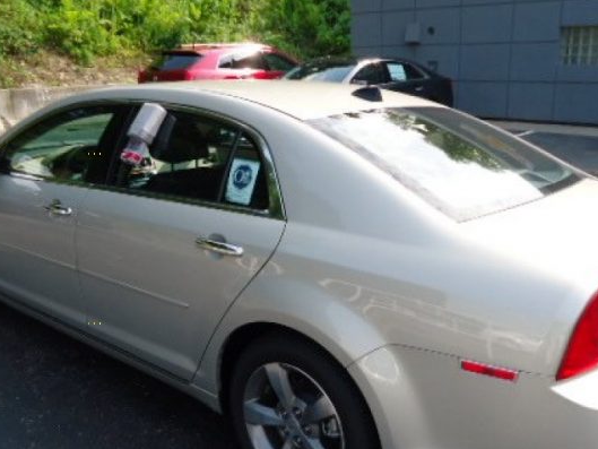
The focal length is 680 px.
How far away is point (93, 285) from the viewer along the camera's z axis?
10.9 feet

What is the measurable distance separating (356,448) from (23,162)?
8.58ft

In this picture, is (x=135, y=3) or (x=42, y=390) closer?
(x=42, y=390)

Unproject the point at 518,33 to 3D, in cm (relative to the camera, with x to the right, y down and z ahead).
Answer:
(440, -382, 1382)

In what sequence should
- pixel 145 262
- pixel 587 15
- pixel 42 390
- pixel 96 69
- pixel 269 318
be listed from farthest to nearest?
pixel 96 69 > pixel 587 15 > pixel 42 390 > pixel 145 262 > pixel 269 318

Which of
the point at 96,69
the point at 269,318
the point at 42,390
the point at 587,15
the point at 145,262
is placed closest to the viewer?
the point at 269,318

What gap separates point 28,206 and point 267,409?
1845mm

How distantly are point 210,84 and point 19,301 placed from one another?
1.70 meters

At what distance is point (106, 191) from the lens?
10.8 ft

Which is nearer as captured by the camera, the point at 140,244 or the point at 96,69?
the point at 140,244

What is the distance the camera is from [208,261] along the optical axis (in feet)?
9.00

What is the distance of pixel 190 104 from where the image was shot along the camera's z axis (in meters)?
3.11

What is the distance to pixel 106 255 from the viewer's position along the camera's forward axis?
10.5 feet

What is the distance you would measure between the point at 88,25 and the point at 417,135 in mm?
16575

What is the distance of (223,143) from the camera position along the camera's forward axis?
2933mm

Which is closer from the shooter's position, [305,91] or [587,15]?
[305,91]

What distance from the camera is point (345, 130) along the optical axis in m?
2.80

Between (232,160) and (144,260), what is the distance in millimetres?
608

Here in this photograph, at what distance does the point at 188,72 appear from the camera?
12128 mm

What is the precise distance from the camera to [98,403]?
3.44 metres

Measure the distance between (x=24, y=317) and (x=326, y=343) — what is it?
2.86m

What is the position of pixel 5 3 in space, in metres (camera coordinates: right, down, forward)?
(-7.21, -5.39, 17.25)

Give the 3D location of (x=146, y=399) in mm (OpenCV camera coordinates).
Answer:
(-788, 905, 3486)
